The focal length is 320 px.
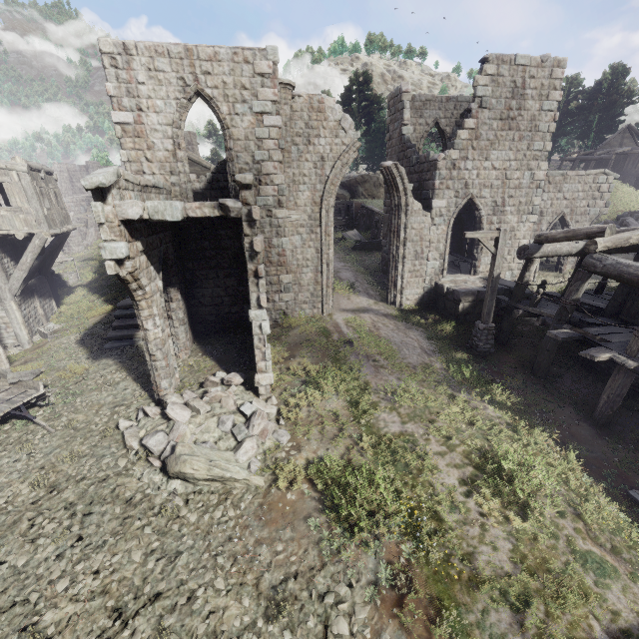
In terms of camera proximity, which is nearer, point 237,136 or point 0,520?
point 0,520

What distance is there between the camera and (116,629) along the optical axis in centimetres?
528

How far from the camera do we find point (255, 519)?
686cm

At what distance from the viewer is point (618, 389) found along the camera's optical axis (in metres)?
8.74

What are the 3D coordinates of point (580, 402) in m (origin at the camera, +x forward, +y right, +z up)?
(10.15, 8.29, -2.65)

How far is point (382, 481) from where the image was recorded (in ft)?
22.8

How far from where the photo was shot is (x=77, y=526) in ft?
22.5

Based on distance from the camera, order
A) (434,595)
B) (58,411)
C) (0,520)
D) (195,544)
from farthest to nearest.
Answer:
(58,411) → (0,520) → (195,544) → (434,595)

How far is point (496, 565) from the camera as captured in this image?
5895 mm

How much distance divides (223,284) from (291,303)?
3.17 m

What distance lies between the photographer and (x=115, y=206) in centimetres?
746

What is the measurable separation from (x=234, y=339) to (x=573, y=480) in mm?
12004

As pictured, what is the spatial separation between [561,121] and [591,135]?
5.42m

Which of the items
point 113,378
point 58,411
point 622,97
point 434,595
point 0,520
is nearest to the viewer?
point 434,595

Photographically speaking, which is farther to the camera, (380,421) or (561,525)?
(380,421)

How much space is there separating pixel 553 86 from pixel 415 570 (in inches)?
779

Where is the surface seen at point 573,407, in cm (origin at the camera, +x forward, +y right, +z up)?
(995, 791, -275)

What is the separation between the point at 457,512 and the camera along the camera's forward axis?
22.5ft

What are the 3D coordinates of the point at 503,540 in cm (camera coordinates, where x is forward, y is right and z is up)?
(636, 366, -440)

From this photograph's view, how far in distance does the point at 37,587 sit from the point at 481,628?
7.82 meters

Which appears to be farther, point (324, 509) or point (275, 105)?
point (275, 105)

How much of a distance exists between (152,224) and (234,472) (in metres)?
7.74

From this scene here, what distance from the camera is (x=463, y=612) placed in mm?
5375
